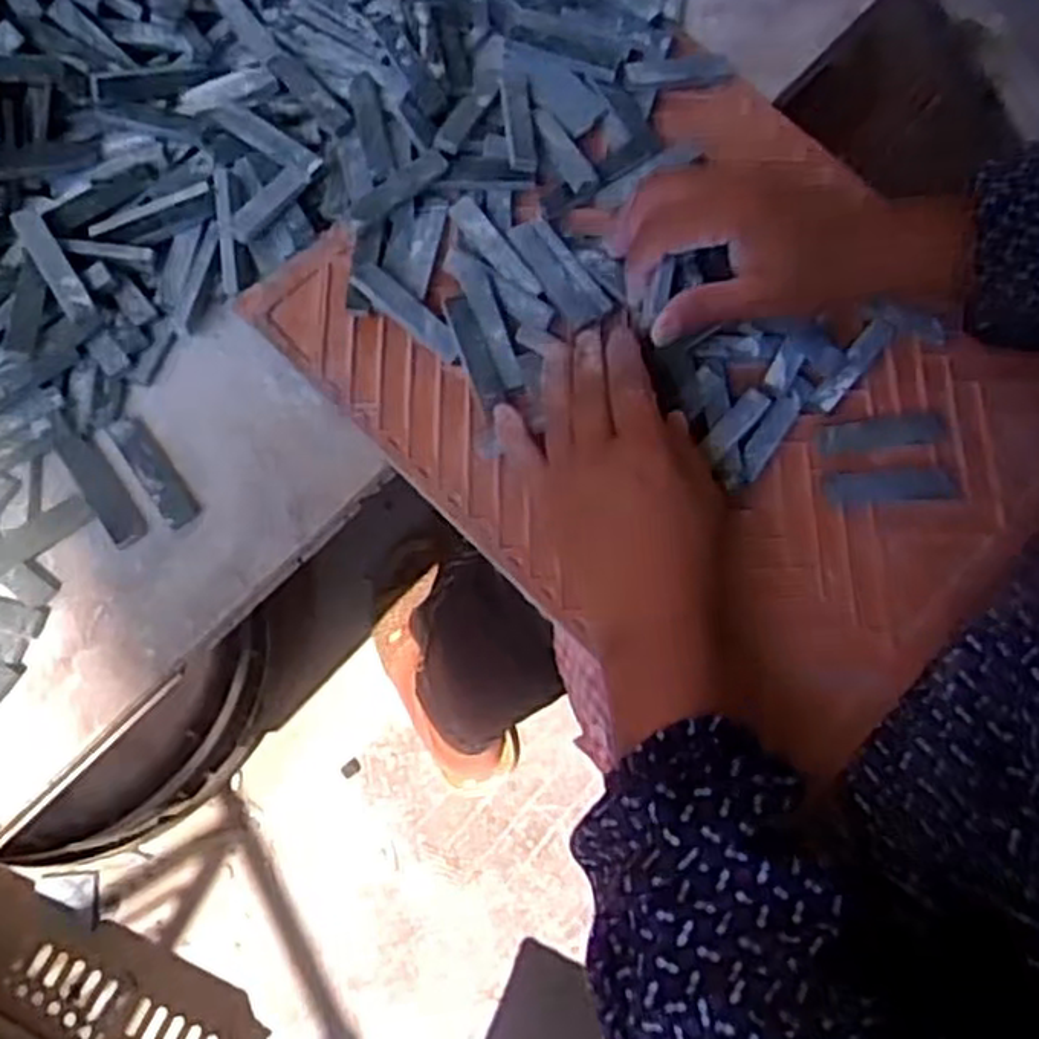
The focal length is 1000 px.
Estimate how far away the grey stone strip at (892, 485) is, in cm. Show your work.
Endpoints: (824, 491), (957, 482)
Actual span ~ 6.6 cm
Apparent span = sqrt((957 - 824)**2 + (491 - 482)**2) = 133 px
Distance from the camera = focal length * actual span / apparent span = 1000 * 6.6 / 133 = 49.6 cm
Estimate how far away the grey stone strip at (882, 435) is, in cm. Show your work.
Endpoints: (817, 442), (946, 424)
Actual span ~ 6.5 cm
Apparent span = sqrt((946 - 817)**2 + (442 - 424)**2) = 130 px
Distance from the camera = focal length * actual span / apparent span = 1000 * 6.5 / 130 = 50.0 cm
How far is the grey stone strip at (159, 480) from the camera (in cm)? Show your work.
Endpoints: (120, 419), (189, 523)
Actual span ~ 6.0 cm
Apparent span = sqrt((189 - 120)**2 + (523 - 419)**2) = 125 px
Distance from the camera = focal length * actual span / apparent span = 1000 * 6.0 / 125 = 48.0 cm
